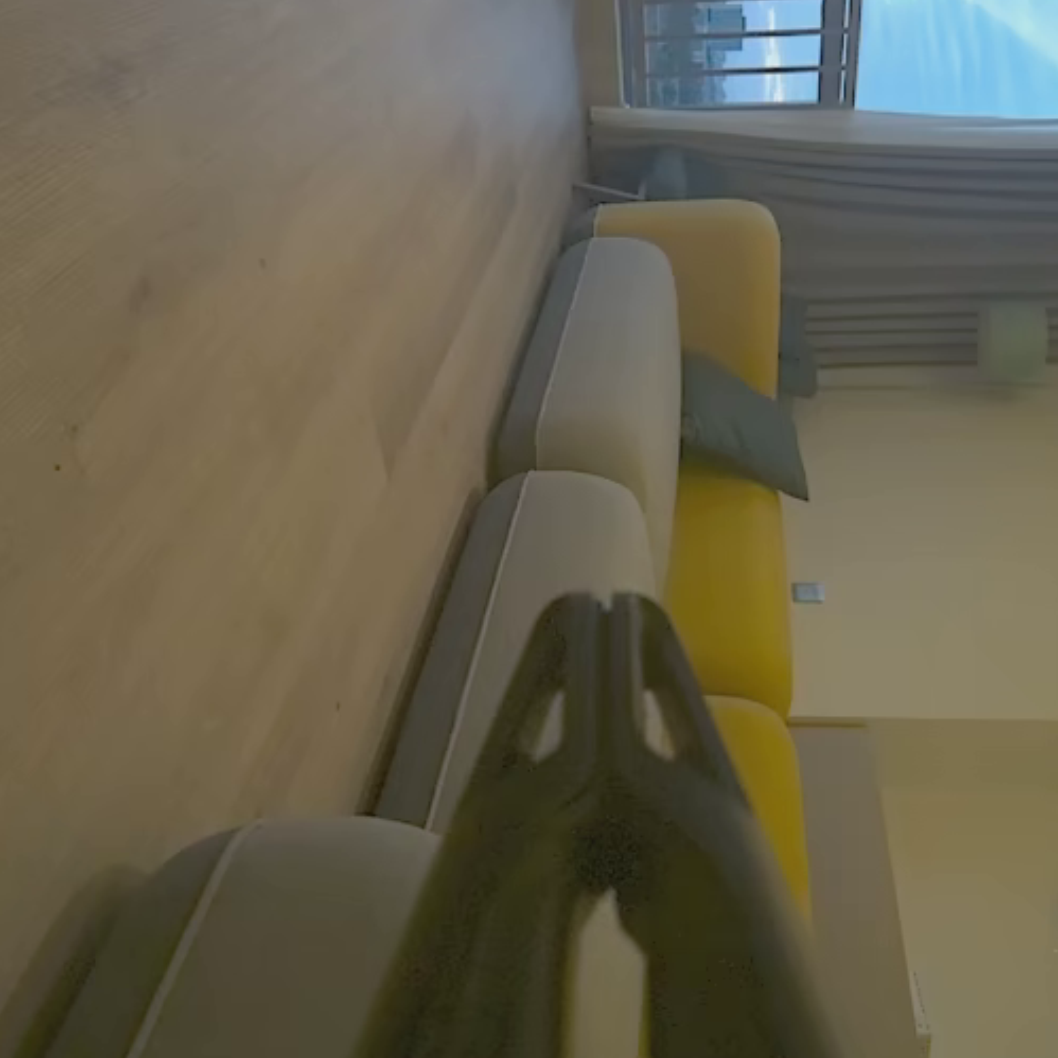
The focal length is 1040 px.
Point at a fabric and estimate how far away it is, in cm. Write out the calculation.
Position in the image: (944, 215)
Opposite edges: (869, 362), (877, 114)
Span in the image = √((877 − 869)² + (362 − 114)²) = 248 px
Actual span ≈ 92.4 cm
Depth = focal length × actual span ÷ span in the image = 1040 × 92.4 ÷ 248 = 387.5 cm
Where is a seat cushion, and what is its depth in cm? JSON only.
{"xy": [728, 569], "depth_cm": 265.0}
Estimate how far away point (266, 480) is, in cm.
113.5
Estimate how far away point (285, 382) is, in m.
1.195
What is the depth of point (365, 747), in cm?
143.1
